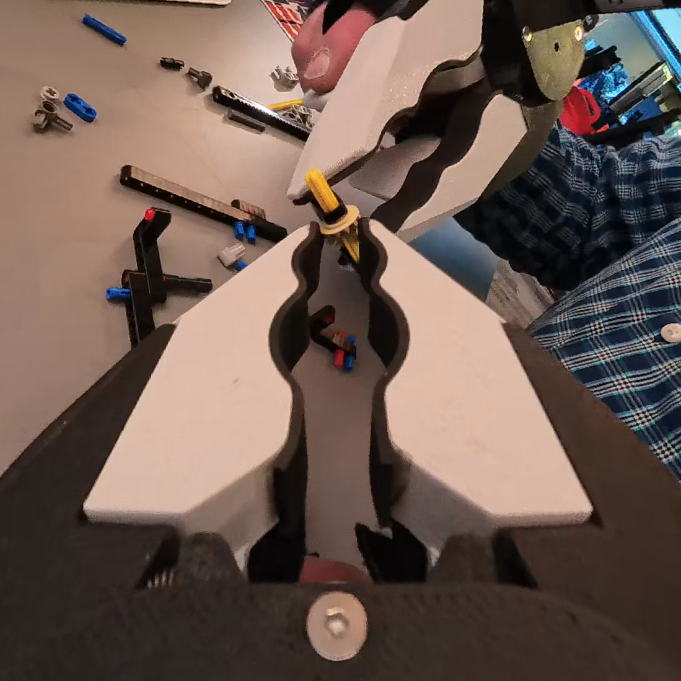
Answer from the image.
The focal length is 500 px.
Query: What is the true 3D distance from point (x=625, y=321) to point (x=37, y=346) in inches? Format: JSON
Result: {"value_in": 10.9}
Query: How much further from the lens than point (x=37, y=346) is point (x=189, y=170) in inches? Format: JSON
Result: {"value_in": 3.6}
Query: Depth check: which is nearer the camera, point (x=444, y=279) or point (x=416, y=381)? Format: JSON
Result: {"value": "point (x=416, y=381)"}
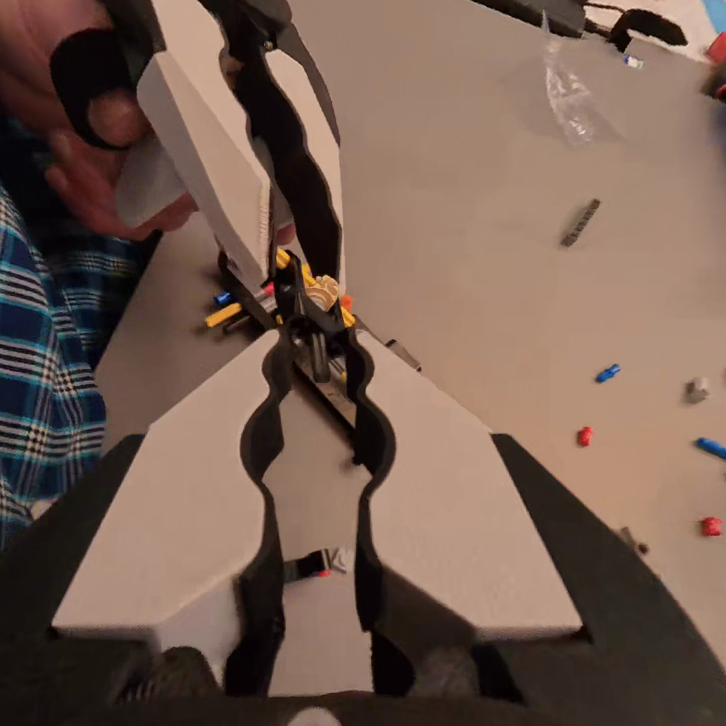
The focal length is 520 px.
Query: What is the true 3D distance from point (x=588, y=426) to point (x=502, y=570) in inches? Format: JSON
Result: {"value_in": 9.8}
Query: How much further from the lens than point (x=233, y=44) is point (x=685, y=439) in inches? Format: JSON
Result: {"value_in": 5.1}
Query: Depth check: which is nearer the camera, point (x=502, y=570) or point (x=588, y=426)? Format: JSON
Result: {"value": "point (x=502, y=570)"}
